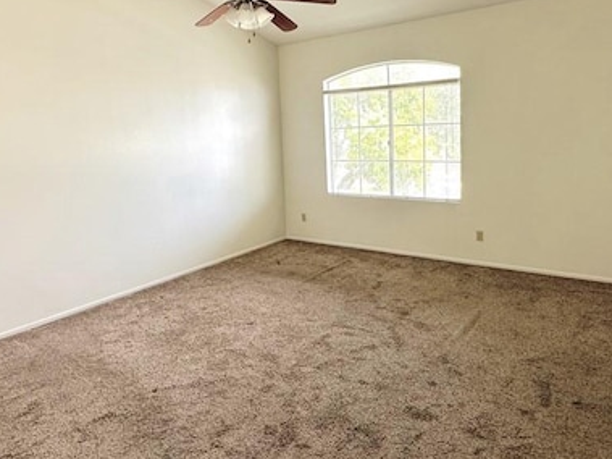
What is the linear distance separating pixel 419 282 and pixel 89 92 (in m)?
3.36

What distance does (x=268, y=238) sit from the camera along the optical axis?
5.94 metres

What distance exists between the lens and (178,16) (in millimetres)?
4407

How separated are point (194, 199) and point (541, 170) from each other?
351cm

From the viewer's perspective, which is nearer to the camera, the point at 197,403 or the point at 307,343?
the point at 197,403

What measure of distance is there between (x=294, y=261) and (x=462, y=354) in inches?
102

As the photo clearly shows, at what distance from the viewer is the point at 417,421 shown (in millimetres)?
2317

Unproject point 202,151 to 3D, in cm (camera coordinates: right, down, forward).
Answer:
(-110, -87, 491)

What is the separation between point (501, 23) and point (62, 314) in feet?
15.3

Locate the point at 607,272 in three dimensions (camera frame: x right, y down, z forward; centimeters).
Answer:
(271, 38, 389)

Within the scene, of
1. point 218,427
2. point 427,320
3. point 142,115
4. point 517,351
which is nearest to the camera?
point 218,427

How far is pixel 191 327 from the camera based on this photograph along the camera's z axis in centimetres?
362

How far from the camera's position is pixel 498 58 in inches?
159

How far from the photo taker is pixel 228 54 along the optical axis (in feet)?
16.4

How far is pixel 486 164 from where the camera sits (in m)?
4.33

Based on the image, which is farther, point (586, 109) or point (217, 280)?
point (217, 280)

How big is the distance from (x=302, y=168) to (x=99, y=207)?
2.52 metres

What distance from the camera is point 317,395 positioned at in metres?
2.60

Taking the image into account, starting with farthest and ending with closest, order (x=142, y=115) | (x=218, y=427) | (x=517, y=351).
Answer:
1. (x=142, y=115)
2. (x=517, y=351)
3. (x=218, y=427)

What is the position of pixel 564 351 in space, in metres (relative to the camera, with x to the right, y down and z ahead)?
(1.65, 0.76, 2.84)

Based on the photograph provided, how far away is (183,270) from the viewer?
16.1ft

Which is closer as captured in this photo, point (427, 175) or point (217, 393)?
point (217, 393)

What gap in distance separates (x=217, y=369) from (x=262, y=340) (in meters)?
0.43
